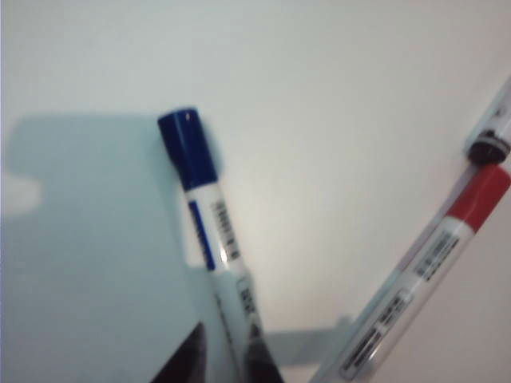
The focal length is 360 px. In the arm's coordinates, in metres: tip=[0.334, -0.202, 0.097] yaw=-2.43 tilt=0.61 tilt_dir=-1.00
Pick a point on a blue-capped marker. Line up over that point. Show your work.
Blue-capped marker: pixel (181, 131)
Spot straight below the gripper: (225, 298)
Error right in the image ≈ -0.020 m
Error up in the image ≈ 0.066 m
Image right, in the arm's axes = (cos(yaw), sin(yaw)) = (cos(-2.43), sin(-2.43)) = (-0.757, -0.653)
Image up, in the arm's axes = (-sin(yaw), cos(yaw)) = (0.653, -0.757)
Move = error right × image right + error up × image up = -0.020 × (-0.757, -0.653) + 0.066 × (0.653, -0.757) = (0.058, -0.037) m
Goal = tip + move = (0.334, -0.202) + (0.058, -0.037) = (0.392, -0.239) m
Length of the move = √(0.058² + (-0.037)²) = 0.069 m
Lined up before the move (within 0.02 m)? 0.069 ≥ 0.02, so no
